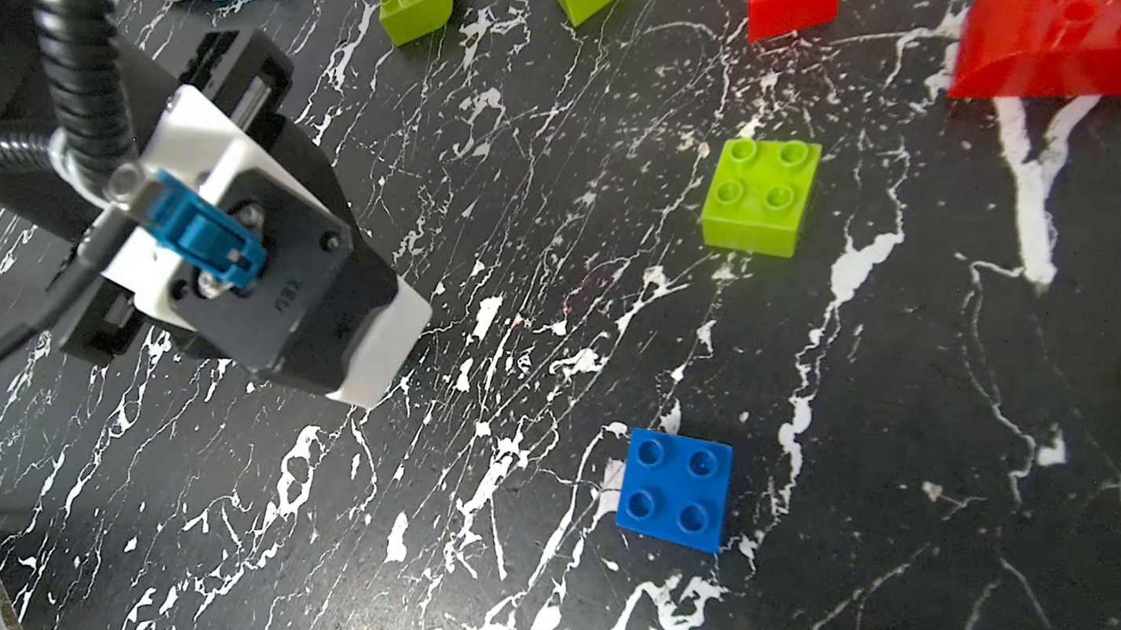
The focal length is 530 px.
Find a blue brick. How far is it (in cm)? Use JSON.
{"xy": [675, 490], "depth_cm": 17.0}
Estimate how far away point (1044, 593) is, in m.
0.141
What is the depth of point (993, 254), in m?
0.168
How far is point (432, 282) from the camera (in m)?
0.263
